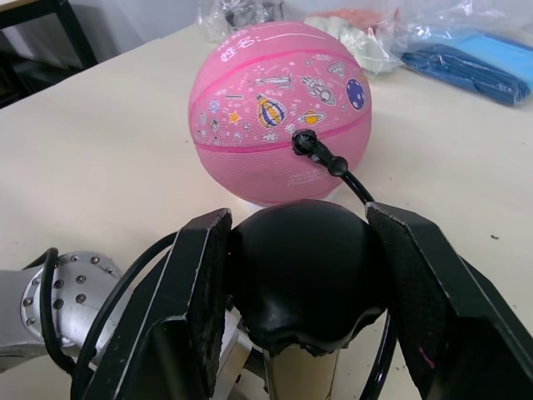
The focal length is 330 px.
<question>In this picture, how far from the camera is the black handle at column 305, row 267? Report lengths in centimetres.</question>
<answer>7.7</answer>
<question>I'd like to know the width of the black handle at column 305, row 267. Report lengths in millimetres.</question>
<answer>40</answer>
